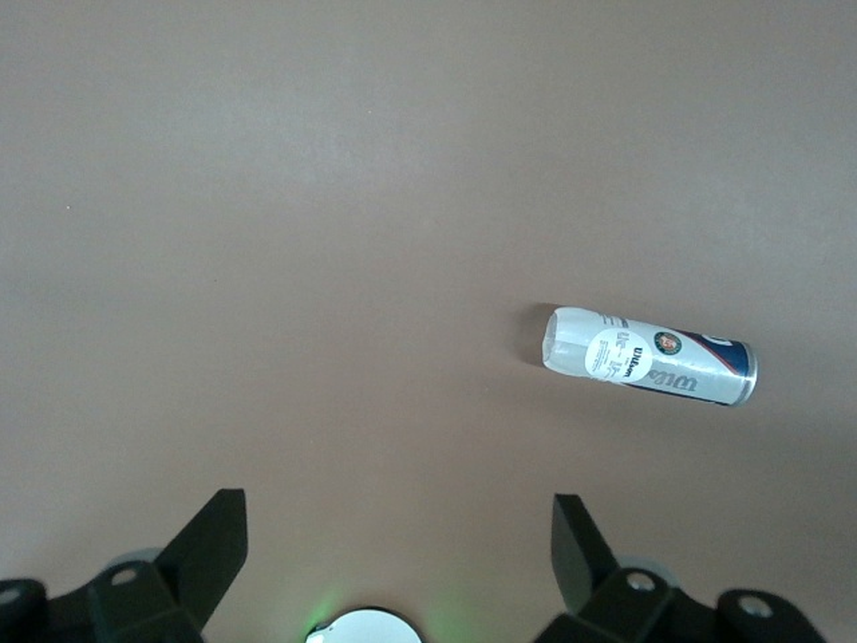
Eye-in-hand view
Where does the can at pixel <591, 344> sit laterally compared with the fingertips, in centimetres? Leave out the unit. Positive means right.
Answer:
17.6
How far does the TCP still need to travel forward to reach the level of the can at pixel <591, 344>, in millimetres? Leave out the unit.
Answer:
383
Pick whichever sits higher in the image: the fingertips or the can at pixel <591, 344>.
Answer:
the can at pixel <591, 344>
